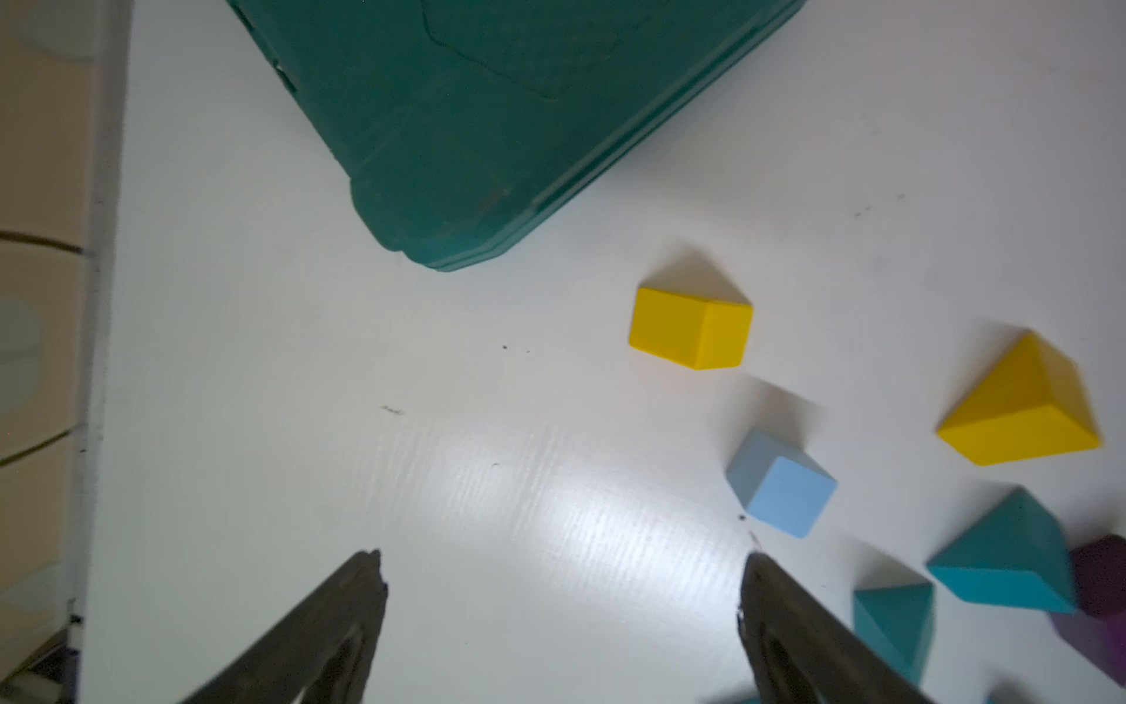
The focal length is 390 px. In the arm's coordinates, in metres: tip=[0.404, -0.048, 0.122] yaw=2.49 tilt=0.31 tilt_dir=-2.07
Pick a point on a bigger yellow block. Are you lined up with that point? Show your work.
Bigger yellow block: pixel (694, 331)
Where the gripper would land: (572, 418)
Offset right in the picture ~ 0.052 m
Offset up in the picture ~ 0.046 m
Picture right, in the arm's axes = (cos(yaw), sin(yaw)) = (cos(2.49), sin(2.49)) = (-0.795, 0.606)
Picture up, in the arm's axes = (-sin(yaw), cos(yaw)) = (-0.606, -0.795)
Move = offset right * picture right + offset up * picture up = 0.052 * (-0.795, 0.606) + 0.046 * (-0.606, -0.795) = (-0.069, -0.005) m
Goal = tip + move = (0.404, -0.048) + (-0.069, -0.005) = (0.335, -0.053) m
Length of the move = sqrt((-0.069)**2 + (-0.005)**2) = 0.069 m
Lined up (within 0.02 m)? 0.069 >= 0.02, so no
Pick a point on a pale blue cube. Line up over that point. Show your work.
Pale blue cube: pixel (783, 487)
Where the gripper would land: (572, 418)
Offset right in the picture ~ 0.093 m
Offset up in the picture ~ -0.017 m
Picture right, in the arm's axes = (cos(yaw), sin(yaw)) = (cos(2.49), sin(2.49)) = (-0.795, 0.606)
Picture up, in the arm's axes = (-sin(yaw), cos(yaw)) = (-0.606, -0.795)
Move = offset right * picture right + offset up * picture up = 0.093 * (-0.795, 0.606) + (-0.017) * (-0.606, -0.795) = (-0.064, 0.070) m
Goal = tip + move = (0.404, -0.048) + (-0.064, 0.070) = (0.340, 0.022) m
Length of the move = sqrt((-0.064)**2 + 0.070**2) = 0.095 m
Lined up before moving (within 0.02 m)? 0.095 >= 0.02, so no
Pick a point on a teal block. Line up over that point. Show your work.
Teal block: pixel (1006, 563)
Where the gripper would land: (572, 418)
Offset right in the picture ~ 0.201 m
Offset up in the picture ~ -0.056 m
Picture right, in the arm's axes = (cos(yaw), sin(yaw)) = (cos(2.49), sin(2.49)) = (-0.795, 0.606)
Picture up, in the arm's axes = (-sin(yaw), cos(yaw)) = (-0.606, -0.795)
Move = offset right * picture right + offset up * picture up = 0.201 * (-0.795, 0.606) + (-0.056) * (-0.606, -0.795) = (-0.126, 0.166) m
Goal = tip + move = (0.404, -0.048) + (-0.126, 0.166) = (0.278, 0.118) m
Length of the move = sqrt((-0.126)**2 + 0.166**2) = 0.208 m
Lined up before moving (within 0.02 m)? 0.208 >= 0.02, so no
